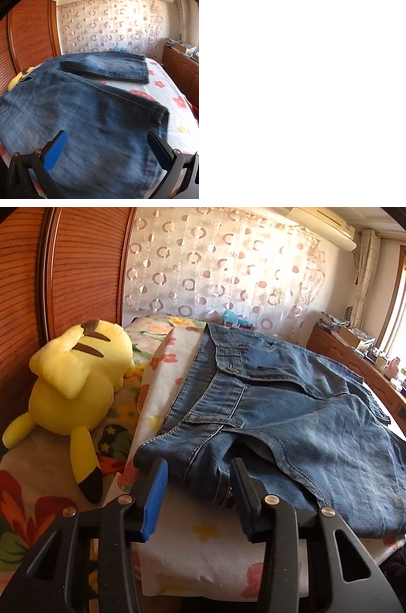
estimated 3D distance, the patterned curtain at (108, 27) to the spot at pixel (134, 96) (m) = 2.317
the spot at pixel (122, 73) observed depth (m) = 0.214
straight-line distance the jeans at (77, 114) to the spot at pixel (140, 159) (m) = 0.097
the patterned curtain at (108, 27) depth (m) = 1.781
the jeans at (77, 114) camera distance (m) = 0.129
